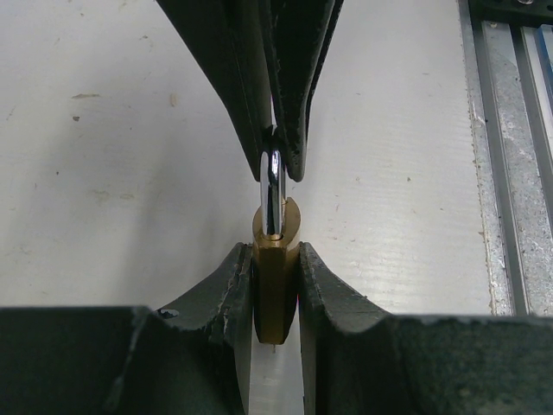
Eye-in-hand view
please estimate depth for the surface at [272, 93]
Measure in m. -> That's 0.094 m.
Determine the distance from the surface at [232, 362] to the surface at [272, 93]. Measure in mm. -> The distance is about 69 mm.
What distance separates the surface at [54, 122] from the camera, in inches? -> I'd estimate 7.4 in.
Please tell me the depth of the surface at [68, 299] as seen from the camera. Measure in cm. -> The surface at [68, 299] sits about 15.2 cm away.
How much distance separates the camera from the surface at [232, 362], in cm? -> About 7.2 cm from the camera.
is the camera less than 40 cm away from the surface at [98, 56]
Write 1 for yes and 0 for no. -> 1
